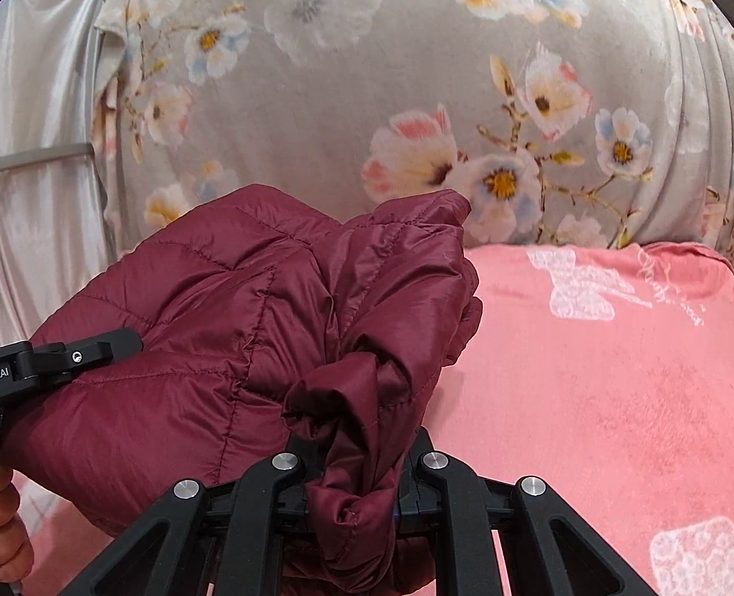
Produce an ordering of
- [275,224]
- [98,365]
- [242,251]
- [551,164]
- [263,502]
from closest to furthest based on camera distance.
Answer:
1. [263,502]
2. [98,365]
3. [242,251]
4. [275,224]
5. [551,164]

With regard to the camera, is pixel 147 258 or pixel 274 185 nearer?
pixel 147 258

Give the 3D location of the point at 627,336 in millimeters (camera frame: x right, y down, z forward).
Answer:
(341, 43, 314)

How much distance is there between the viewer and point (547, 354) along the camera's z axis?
0.317 meters

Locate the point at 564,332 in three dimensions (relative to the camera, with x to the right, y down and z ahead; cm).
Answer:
(25.1, 3.9, 35.0)

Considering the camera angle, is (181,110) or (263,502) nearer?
(263,502)

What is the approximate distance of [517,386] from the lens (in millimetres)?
278

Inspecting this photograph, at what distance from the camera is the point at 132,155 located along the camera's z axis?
1.857 feet

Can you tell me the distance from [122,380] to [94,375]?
0.023 metres

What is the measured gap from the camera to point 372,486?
0.065 meters

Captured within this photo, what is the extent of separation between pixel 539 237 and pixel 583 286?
0.197m

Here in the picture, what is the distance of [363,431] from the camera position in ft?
0.223

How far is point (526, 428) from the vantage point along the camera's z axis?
22.7 centimetres

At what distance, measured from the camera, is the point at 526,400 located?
0.259 meters

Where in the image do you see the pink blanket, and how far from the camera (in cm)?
(613, 387), 24.4 cm

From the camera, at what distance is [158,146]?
1.871ft

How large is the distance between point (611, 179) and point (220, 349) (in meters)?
0.732

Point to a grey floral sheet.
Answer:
(354, 77)

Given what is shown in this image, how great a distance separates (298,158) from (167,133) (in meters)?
0.340

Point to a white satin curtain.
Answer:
(18, 128)
